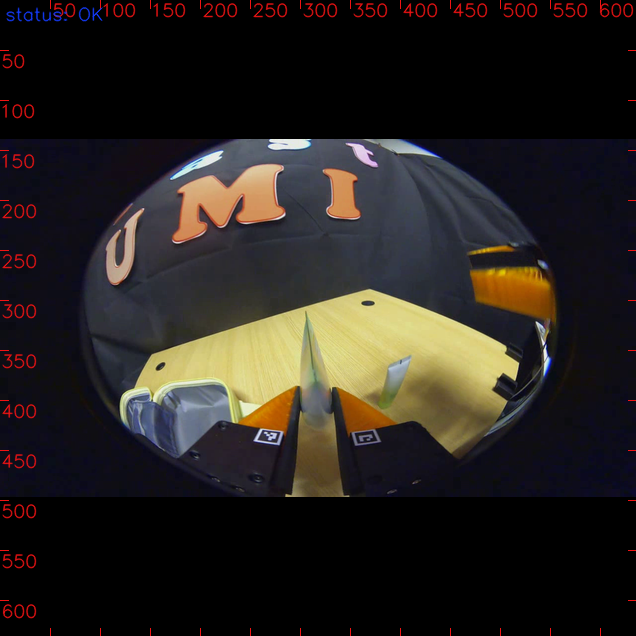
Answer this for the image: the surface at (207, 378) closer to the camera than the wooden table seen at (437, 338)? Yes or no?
yes
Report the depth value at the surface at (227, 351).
~42.4 centimeters
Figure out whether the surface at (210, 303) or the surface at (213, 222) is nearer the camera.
the surface at (213, 222)
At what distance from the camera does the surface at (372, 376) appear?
~29.5 centimeters
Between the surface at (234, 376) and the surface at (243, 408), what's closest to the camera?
the surface at (243, 408)
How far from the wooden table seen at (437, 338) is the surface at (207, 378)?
~56.9 centimeters
